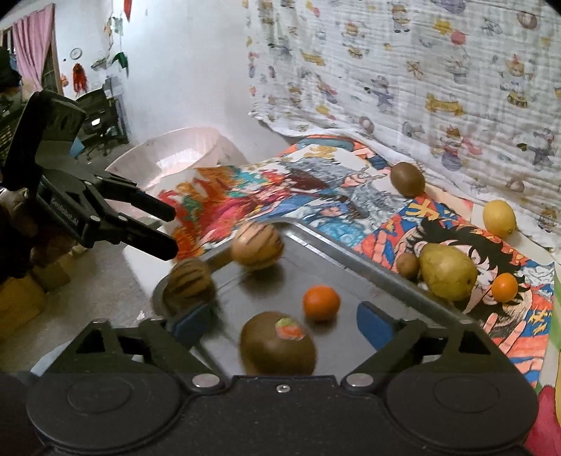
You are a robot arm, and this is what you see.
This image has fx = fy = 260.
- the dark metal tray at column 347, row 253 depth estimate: 28.7 centimetres
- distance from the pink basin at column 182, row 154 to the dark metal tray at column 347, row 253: 107.0 centimetres
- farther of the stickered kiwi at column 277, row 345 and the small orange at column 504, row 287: The small orange
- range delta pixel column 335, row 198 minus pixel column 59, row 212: 27.3 centimetres
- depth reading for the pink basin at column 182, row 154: 111.0 centimetres
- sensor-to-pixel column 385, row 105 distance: 42.4 centimetres
